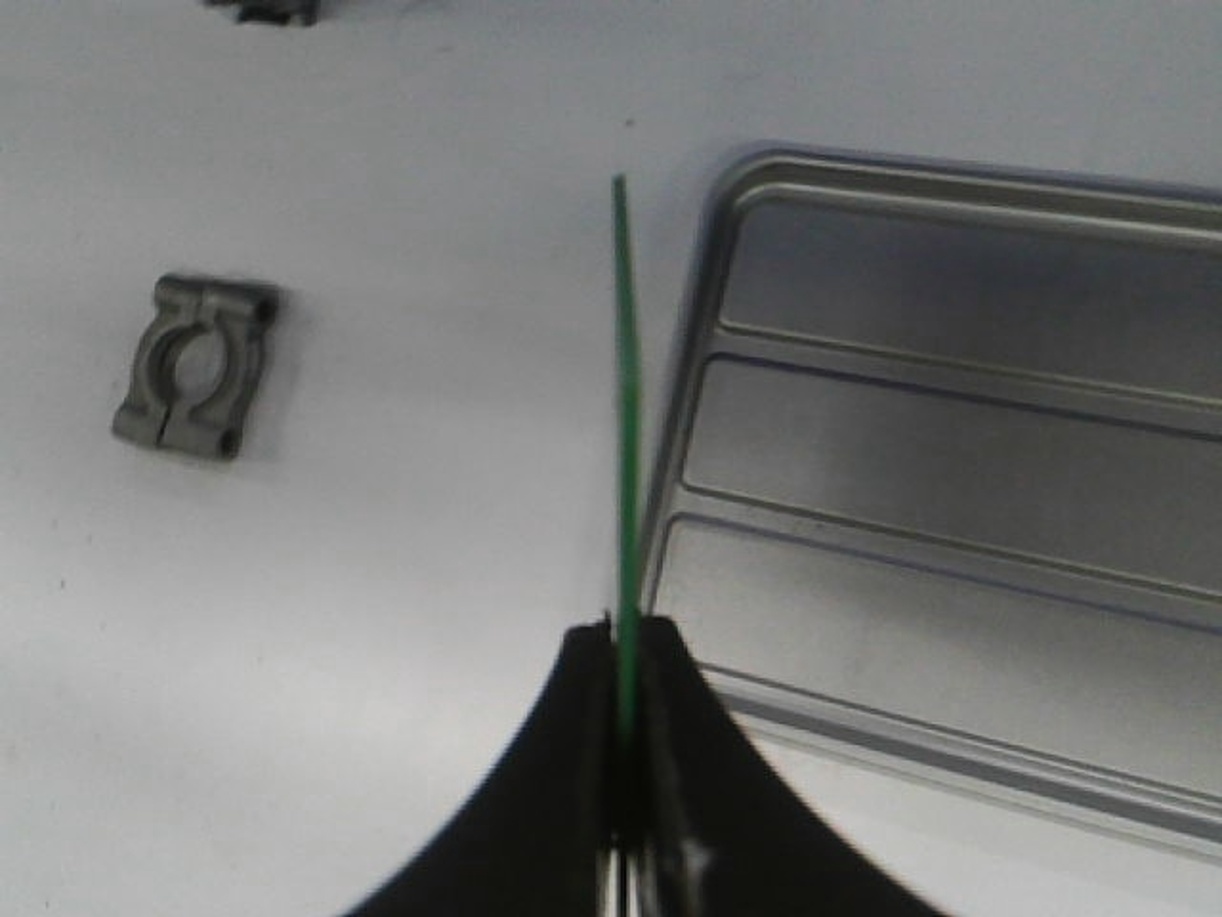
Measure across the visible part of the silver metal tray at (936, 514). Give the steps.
Real span ≈ 14.8 cm
Edge pixels: (925, 772), (989, 174)
Span in pixels = √((989 - 925)² + (772 - 174)²) = 601 px
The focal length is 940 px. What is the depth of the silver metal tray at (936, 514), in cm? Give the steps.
Depth = focal length × real span / span in pixels = 940 × 14.8 / 601 = 23.1 cm
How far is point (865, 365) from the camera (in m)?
0.243
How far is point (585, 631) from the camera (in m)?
0.110
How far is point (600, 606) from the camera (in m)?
0.258
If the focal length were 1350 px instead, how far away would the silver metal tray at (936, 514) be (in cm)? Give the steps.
Depth = focal length × real span / span in pixels = 1350 × 14.8 / 601 = 33.2 cm
